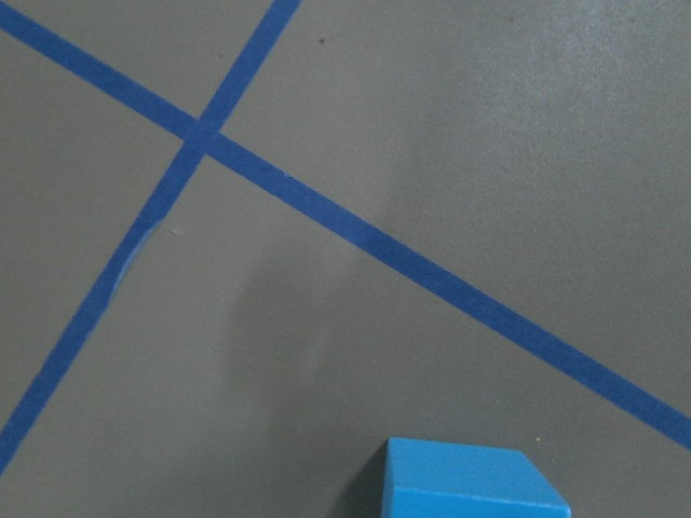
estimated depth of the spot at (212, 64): 20.3 centimetres
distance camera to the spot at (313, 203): 19.8 centimetres
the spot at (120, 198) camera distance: 20.3 centimetres
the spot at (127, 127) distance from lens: 20.4 centimetres
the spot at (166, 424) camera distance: 19.8 centimetres
